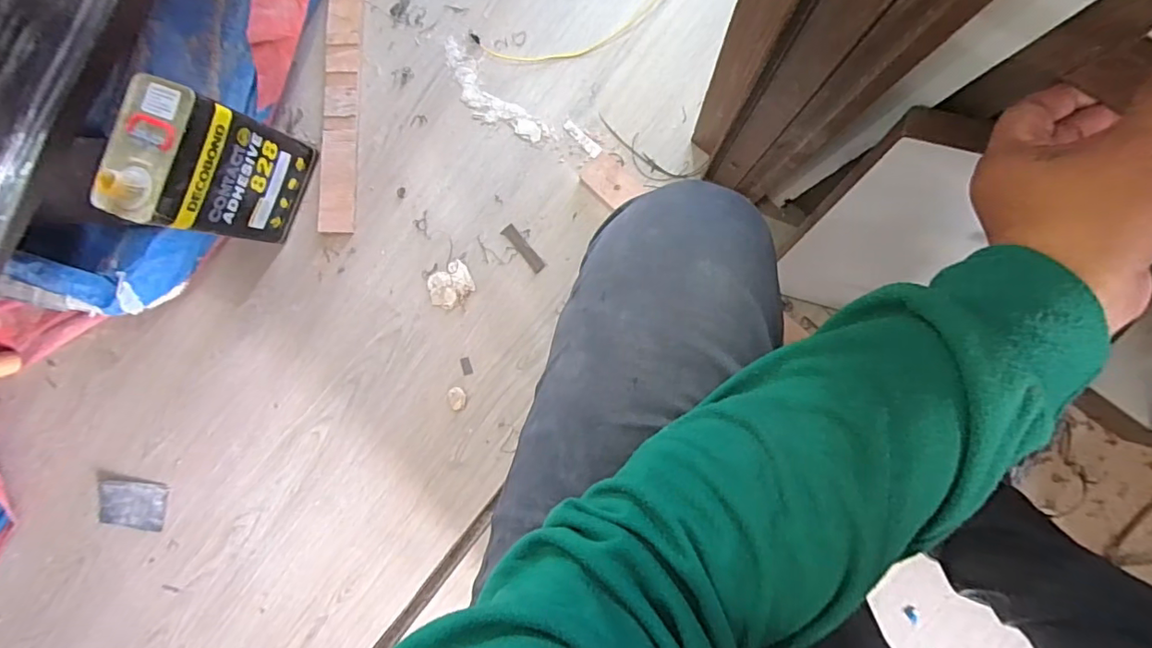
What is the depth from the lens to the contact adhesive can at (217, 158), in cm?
74.2
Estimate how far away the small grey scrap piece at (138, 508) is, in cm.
88.1
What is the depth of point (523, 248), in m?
0.798
